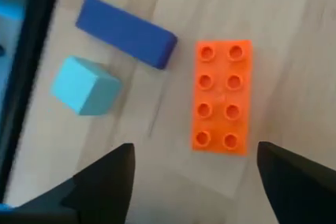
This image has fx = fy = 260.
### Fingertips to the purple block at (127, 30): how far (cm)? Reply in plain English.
The purple block at (127, 30) is located 10.2 centimeters from the end effector's fingertips.

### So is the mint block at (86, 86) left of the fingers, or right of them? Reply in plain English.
The mint block at (86, 86) is positioned to the gripper's left.

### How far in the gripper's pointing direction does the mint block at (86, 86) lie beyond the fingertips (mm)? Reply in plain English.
Moving straight along its axis, the tool tip reaches the level of the mint block at (86, 86) after 63 millimeters.

